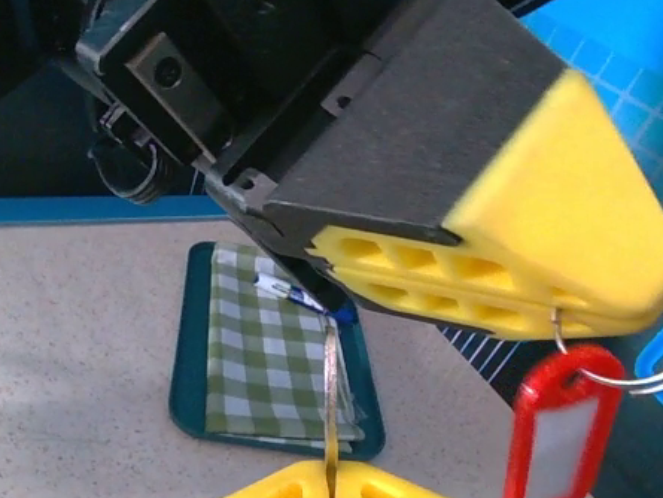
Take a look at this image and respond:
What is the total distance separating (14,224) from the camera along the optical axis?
0.675m

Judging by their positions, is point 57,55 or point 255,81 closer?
point 255,81

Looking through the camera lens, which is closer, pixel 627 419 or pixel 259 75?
pixel 259 75

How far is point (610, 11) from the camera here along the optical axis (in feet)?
2.057

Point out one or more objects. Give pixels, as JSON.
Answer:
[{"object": "key", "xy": [332, 389]}, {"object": "red-tagged keyring", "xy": [559, 434]}]

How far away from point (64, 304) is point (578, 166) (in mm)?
598

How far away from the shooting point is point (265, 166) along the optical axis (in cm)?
12.6

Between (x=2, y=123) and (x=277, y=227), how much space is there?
2.201 feet

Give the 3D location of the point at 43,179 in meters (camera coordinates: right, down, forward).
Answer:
(-0.365, -0.088, 0.737)

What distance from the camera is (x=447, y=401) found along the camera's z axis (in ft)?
2.276

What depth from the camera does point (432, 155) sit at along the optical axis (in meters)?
0.100

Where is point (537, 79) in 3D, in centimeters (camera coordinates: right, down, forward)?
(3.4, -2.8, 9.9)

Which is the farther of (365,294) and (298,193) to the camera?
(365,294)

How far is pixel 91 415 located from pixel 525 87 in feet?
1.651

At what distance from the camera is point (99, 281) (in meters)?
0.643

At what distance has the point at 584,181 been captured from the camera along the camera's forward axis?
9.4 cm

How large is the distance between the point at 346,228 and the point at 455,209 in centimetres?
2.1

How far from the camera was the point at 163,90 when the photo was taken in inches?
4.50
